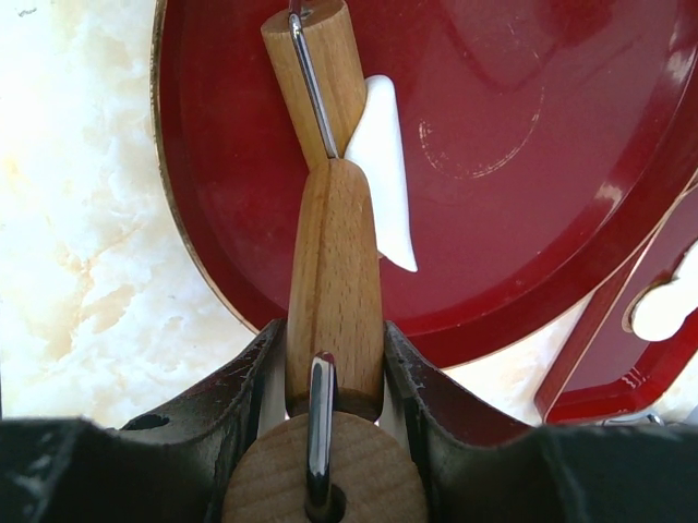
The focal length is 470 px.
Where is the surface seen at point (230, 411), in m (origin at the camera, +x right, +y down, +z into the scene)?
(-0.020, 0.025, 0.080)

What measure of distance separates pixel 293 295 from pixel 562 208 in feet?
0.722

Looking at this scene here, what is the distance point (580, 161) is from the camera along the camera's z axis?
273 millimetres

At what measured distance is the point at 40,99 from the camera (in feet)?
0.534

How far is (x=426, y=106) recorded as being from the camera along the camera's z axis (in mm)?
218

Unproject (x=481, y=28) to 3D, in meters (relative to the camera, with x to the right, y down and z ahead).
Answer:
(0.058, -0.103, 0.208)

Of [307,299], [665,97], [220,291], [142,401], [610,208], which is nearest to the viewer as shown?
[307,299]

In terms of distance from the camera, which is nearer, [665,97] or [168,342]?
[168,342]

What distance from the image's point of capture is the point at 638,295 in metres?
0.383

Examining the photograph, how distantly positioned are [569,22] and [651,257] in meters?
0.217

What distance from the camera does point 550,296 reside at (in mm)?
311

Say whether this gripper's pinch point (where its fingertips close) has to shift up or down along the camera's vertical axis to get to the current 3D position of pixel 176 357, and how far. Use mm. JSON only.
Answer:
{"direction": "down", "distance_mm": 29}

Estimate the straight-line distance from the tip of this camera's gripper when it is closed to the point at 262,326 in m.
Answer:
0.083

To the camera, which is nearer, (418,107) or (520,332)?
(418,107)

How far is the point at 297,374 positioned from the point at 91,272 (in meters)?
0.147

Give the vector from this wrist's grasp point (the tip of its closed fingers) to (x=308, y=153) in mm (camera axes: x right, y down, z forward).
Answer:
(-10, -62, 27)

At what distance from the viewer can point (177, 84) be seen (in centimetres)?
16.7

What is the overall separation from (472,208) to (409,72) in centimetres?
8.8

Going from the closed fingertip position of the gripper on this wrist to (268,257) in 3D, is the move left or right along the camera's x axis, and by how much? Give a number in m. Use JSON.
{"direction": "left", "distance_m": 0.034}

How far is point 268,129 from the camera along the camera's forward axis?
0.642 feet

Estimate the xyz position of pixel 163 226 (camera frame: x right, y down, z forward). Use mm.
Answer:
(-81, -15, 204)

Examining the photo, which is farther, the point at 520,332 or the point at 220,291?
the point at 520,332

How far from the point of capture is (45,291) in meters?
0.199

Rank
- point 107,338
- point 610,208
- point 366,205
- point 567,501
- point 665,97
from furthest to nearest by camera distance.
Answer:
point 610,208
point 665,97
point 107,338
point 366,205
point 567,501

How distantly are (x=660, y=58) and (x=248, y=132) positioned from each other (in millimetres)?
228

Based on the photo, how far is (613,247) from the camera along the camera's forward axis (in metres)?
0.304

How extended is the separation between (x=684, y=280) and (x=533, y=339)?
142mm
